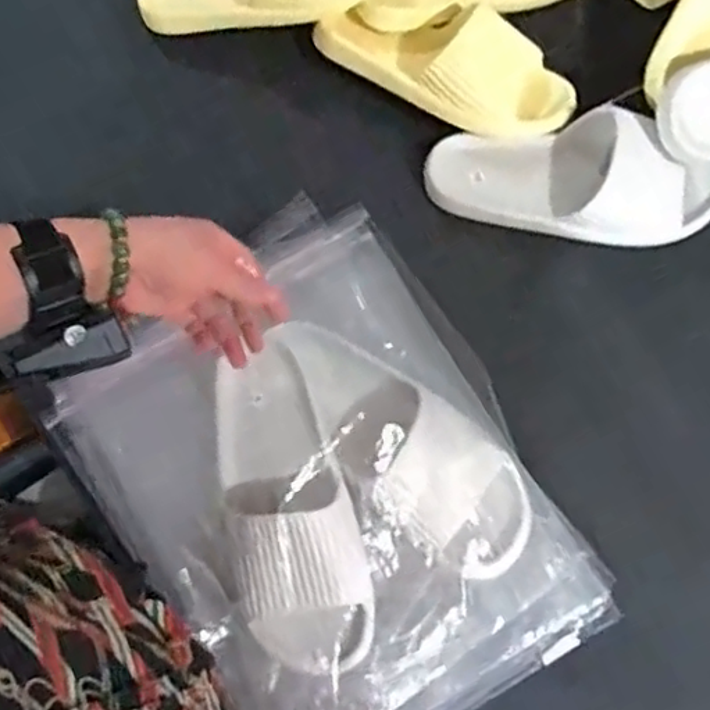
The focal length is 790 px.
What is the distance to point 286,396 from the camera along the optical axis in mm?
628

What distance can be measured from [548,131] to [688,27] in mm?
151

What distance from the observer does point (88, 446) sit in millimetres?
645

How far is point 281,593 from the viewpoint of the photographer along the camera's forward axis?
0.573 metres

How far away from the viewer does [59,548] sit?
0.452 m

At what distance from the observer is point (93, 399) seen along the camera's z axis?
65.8 cm

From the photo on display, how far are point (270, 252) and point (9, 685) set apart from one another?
0.485 metres

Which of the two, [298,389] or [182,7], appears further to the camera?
[182,7]

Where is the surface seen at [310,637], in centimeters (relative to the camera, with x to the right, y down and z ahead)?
(-3.3, 20.9, 58.0)

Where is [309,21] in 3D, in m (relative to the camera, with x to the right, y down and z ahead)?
(-0.044, -0.315, 0.752)

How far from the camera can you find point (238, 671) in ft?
2.007

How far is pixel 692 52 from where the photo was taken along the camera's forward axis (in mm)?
723

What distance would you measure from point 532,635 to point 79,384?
1.380ft

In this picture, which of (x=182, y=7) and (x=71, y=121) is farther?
(x=71, y=121)

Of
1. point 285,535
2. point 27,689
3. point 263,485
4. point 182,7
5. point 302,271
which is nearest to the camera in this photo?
point 27,689

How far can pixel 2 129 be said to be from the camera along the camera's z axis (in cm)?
105.1

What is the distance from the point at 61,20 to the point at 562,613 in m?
0.953

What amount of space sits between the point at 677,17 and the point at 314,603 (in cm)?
59.7

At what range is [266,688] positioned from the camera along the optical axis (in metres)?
0.607

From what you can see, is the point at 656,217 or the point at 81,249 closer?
the point at 81,249

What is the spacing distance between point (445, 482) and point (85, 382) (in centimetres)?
31.3

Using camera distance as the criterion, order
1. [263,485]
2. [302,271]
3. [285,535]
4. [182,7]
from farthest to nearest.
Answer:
[182,7] > [302,271] > [263,485] > [285,535]

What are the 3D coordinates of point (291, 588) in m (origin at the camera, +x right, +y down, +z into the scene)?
(-0.047, 0.171, 0.573)
